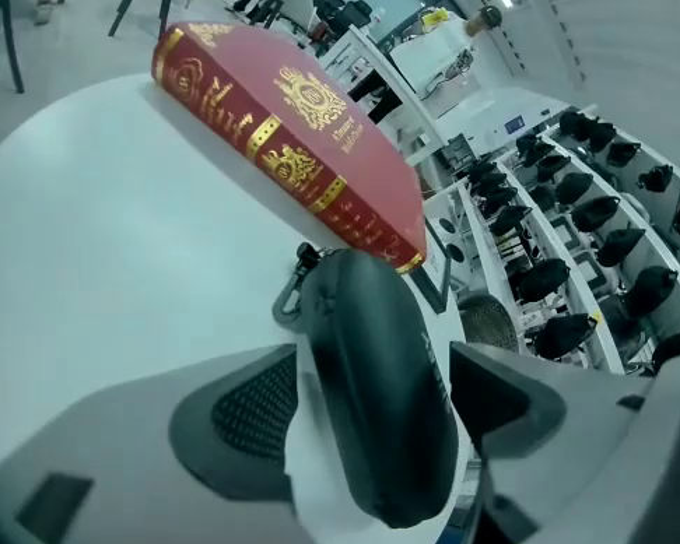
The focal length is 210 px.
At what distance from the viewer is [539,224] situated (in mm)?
827

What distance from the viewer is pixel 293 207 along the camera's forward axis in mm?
151

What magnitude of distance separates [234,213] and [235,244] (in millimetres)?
20

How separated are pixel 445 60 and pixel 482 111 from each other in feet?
11.063

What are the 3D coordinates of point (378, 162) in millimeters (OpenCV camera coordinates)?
(38, -113, 197)

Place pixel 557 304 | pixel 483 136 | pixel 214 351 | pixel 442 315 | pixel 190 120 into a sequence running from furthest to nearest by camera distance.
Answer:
pixel 483 136
pixel 557 304
pixel 442 315
pixel 190 120
pixel 214 351

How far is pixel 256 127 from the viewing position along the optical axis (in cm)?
11.7

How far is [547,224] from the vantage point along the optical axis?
79.0cm

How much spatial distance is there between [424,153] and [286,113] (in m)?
1.254

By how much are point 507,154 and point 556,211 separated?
627 mm

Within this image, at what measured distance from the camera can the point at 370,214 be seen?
15.7cm

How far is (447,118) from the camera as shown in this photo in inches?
124.30

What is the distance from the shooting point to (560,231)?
874 mm

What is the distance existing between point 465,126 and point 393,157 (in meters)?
4.757

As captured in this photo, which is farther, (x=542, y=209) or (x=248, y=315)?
(x=542, y=209)

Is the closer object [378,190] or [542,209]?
[378,190]

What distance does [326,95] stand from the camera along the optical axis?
0.179 meters

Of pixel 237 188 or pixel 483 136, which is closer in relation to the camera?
pixel 237 188

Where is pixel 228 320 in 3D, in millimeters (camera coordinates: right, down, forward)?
(-53, 24, 99)

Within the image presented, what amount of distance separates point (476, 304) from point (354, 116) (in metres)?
0.669

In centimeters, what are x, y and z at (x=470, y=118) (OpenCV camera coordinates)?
(255.9, -307.4, 304.6)

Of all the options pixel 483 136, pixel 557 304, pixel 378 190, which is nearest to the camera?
pixel 378 190

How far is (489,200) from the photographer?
43.94 inches
